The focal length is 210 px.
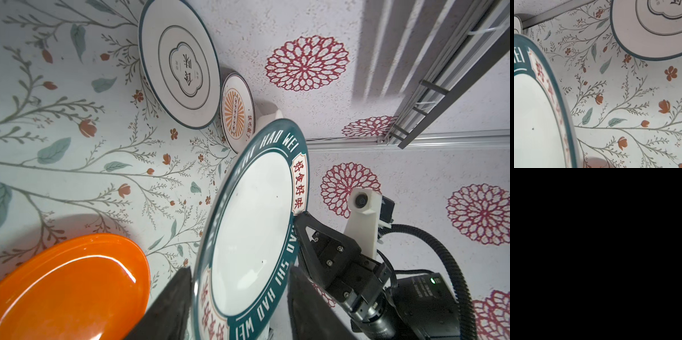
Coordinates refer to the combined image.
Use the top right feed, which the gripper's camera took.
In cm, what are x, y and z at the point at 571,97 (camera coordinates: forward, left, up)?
(38.5, 4.9, -2.1)

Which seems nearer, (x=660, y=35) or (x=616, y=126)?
(x=660, y=35)

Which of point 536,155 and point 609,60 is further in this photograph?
point 609,60

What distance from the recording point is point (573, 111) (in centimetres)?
37.5

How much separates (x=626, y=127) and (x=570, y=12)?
0.260 m

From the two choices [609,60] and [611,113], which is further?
[609,60]

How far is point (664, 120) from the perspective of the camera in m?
0.270

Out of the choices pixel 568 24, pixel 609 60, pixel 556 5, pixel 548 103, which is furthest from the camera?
pixel 556 5

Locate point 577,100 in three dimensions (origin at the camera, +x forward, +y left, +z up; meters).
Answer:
(0.375, 0.037, -0.027)

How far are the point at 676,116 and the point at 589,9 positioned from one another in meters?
0.243

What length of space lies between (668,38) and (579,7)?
218 millimetres

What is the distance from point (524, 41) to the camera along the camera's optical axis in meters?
0.135

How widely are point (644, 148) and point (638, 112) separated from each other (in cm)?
4.3

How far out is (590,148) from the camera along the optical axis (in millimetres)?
335

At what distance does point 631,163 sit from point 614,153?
1.09 inches

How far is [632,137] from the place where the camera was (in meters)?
0.293

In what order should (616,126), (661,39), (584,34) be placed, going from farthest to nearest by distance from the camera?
(584,34)
(616,126)
(661,39)

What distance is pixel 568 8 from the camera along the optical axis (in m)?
0.465

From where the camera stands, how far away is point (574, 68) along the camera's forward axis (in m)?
0.396

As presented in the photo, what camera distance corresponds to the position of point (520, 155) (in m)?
0.171

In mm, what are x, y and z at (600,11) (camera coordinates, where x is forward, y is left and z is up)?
(382, -3, 124)

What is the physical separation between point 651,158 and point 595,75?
0.483 feet

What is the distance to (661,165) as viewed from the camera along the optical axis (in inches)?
10.33
